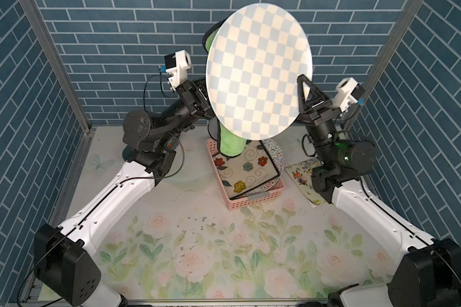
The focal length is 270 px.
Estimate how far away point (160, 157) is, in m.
0.55
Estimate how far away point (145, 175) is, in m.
0.52
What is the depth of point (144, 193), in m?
0.54
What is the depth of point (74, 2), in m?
0.86
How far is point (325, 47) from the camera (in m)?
0.98
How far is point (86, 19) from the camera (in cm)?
90.3
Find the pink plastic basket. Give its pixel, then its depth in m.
(268, 190), 0.941 m
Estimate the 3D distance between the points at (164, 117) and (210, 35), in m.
0.17
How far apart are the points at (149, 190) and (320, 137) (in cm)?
37.8
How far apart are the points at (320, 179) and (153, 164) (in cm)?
36.4
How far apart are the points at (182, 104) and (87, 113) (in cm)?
84.8
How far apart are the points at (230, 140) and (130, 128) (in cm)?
20.8
